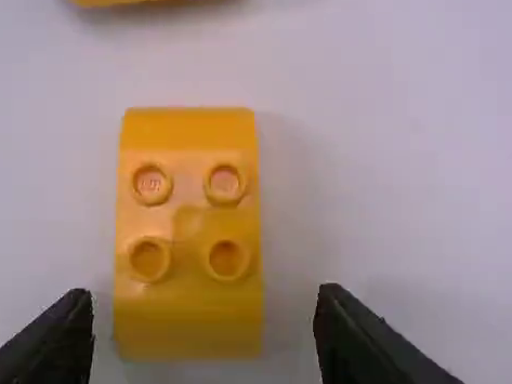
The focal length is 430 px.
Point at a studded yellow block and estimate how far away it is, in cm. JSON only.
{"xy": [188, 259], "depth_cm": 8.5}
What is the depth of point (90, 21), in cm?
12.7
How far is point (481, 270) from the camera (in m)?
0.111
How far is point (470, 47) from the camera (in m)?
0.125
